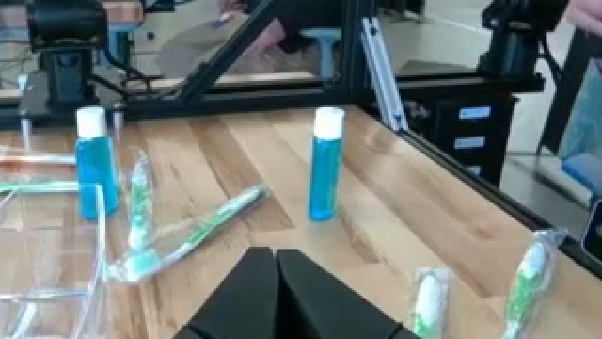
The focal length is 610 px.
### Pushing the white cap at column 93, row 129 from its right side in the image, would it travel toward the middle or the edge of the photo? Return JSON.
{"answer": "the edge"}

### For a vector drawn from the small blue bottle at column 332, row 155 to the white cap at column 93, row 129 in image coordinates, does its horizontal component point right or left? Return JSON.
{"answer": "left"}

